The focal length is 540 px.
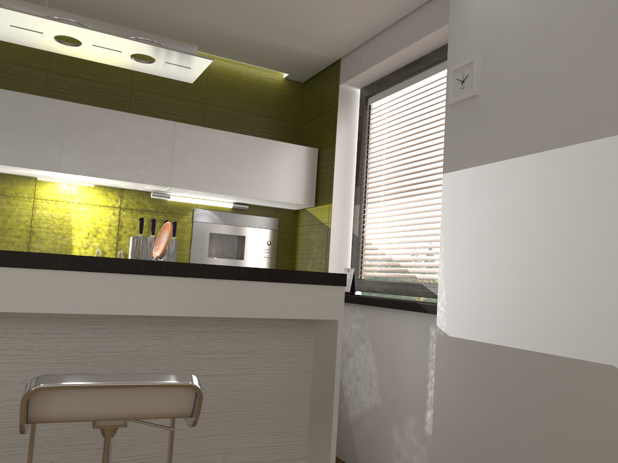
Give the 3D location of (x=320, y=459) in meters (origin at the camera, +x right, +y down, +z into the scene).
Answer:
(0.05, 0.96, 2.27)

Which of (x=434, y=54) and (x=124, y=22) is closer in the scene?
(x=434, y=54)

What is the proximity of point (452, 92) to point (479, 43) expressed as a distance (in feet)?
0.79

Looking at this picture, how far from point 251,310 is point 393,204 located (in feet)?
5.24

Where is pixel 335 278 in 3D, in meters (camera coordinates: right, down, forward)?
(0.11, 0.20, 2.24)

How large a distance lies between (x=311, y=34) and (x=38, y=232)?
2.14 meters

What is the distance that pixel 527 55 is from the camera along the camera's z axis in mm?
2172

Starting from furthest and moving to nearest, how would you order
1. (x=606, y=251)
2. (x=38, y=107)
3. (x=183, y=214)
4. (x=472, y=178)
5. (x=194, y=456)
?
(x=183, y=214) > (x=38, y=107) > (x=472, y=178) > (x=194, y=456) > (x=606, y=251)

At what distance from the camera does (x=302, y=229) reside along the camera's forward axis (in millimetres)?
4086

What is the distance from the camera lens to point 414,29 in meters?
3.06

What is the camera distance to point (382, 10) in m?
3.08

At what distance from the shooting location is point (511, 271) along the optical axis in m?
2.14

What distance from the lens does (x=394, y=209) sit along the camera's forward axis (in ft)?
11.1

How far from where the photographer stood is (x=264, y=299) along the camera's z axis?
6.89 ft

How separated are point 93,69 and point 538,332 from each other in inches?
123

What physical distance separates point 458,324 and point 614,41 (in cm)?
125

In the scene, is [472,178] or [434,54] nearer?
[472,178]

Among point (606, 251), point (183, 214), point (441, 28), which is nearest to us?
point (606, 251)

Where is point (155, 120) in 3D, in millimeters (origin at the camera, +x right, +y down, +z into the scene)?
(-978, -709, 3407)

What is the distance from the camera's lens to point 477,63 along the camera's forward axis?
94.3 inches

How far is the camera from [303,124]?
425cm

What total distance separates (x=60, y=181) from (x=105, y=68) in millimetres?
825
